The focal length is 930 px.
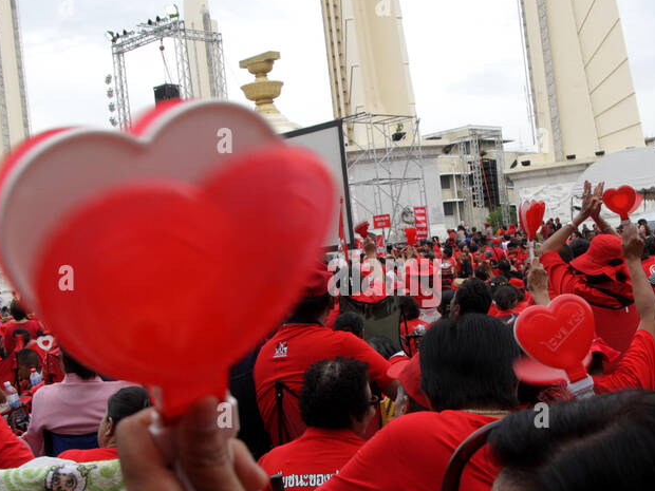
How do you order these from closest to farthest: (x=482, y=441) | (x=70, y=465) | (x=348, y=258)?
(x=482, y=441), (x=70, y=465), (x=348, y=258)

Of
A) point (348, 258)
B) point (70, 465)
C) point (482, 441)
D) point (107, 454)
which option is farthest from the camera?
point (348, 258)

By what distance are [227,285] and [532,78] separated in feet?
116

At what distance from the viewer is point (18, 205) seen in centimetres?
63

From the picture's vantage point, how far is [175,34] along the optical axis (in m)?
24.3

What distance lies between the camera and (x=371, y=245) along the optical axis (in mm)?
9356

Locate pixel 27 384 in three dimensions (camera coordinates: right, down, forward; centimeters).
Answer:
(-252, 119, 795)

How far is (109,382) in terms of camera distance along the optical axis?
13.8 ft

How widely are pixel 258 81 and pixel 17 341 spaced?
20.0 m

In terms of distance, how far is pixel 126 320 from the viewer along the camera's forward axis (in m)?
0.68

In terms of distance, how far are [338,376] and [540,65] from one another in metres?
32.8

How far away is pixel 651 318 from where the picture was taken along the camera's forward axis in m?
3.43

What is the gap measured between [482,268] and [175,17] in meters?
16.1

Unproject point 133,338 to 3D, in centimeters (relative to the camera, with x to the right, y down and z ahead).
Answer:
(-14, 7, 69)

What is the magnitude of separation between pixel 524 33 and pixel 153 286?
36118 millimetres

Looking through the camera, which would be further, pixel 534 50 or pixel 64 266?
pixel 534 50

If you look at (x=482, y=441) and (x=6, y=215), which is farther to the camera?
(x=482, y=441)

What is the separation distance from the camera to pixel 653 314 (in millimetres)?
3462

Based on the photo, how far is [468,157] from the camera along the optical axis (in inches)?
1839

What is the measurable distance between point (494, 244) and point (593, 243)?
13494 mm

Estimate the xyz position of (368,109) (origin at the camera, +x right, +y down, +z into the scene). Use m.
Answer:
(1.47, -4.80, 33.54)

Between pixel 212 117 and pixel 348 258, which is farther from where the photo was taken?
pixel 348 258

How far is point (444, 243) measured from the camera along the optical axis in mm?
23477
